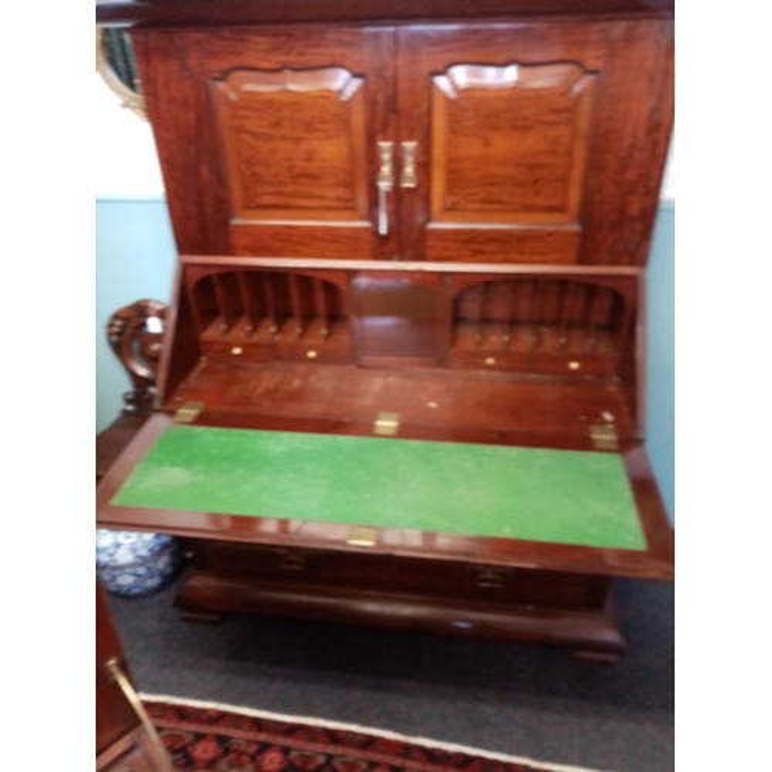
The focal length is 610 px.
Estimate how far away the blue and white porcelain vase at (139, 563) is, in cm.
170.9
